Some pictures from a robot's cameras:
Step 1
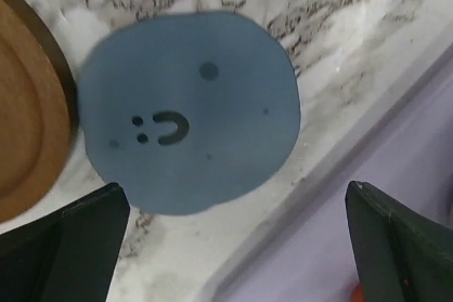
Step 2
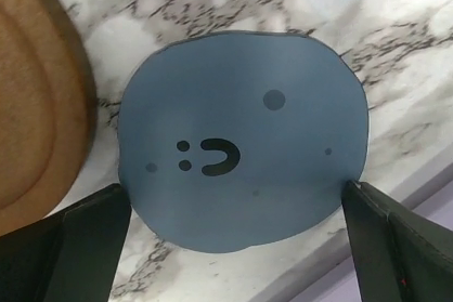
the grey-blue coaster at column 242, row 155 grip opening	8.2 centimeters
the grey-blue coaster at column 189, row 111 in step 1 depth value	16.1 centimeters
